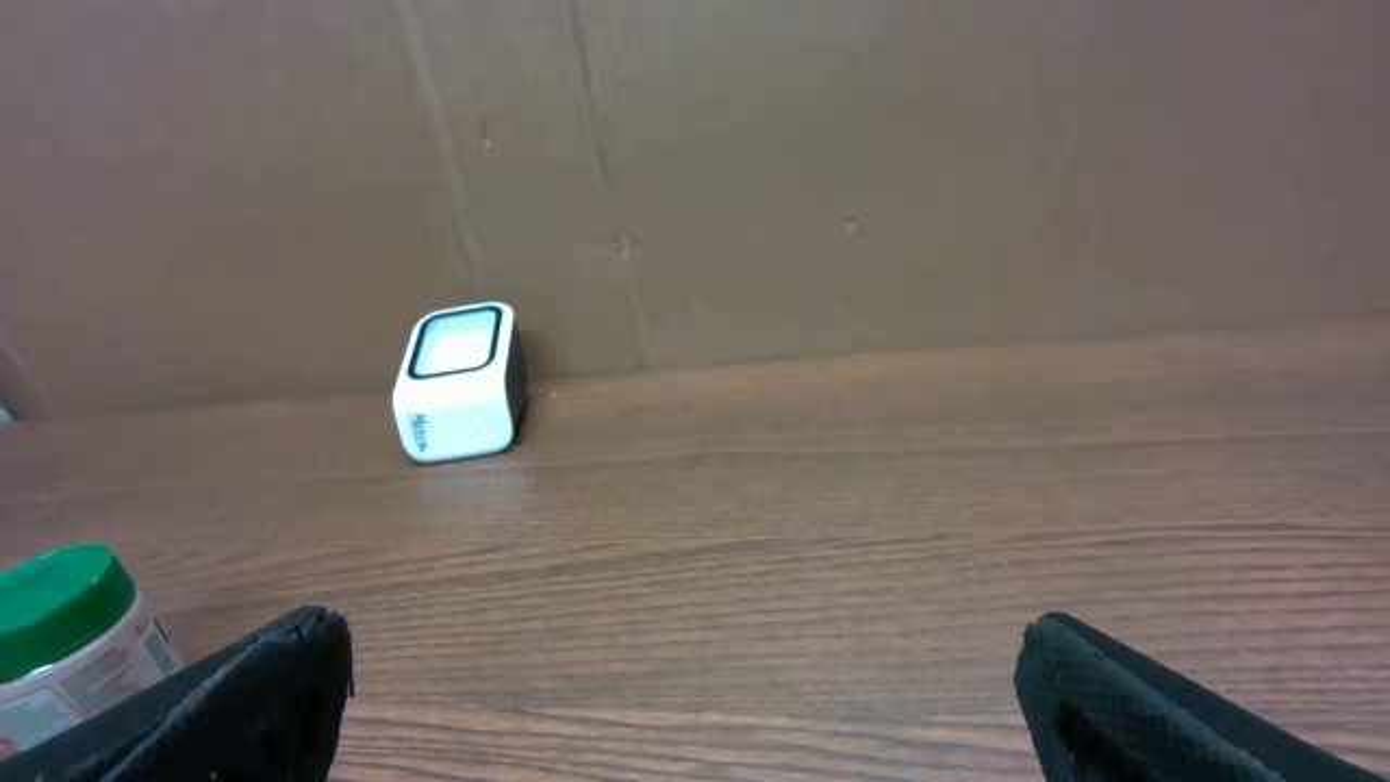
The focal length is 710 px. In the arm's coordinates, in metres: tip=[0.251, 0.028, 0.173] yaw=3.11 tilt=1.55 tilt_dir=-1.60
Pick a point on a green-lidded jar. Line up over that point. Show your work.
Green-lidded jar: at (90, 652)
Spot straight below the gripper: below the picture
Error right in the picture ≈ -0.297 m
Error up in the picture ≈ 0.164 m
Picture right, in the arm's axes = (cos(yaw), sin(yaw)) = (cos(3.11), sin(3.11)) = (-1.000, 0.032)
Picture up, in the arm's axes = (-sin(yaw), cos(yaw)) = (-0.032, -1.000)
Move = error right × picture right + error up × picture up = -0.297 × (-1.000, 0.032) + 0.164 × (-0.032, -1.000) = (0.292, -0.174) m
New position = tip + move = (0.251, 0.028) + (0.292, -0.174) = (0.543, -0.146) m
Distance to move = √(0.292² + (-0.174)²) = 0.340 m
Lined up before moving (within 0.02 m)? 0.340 ≥ 0.02, so no
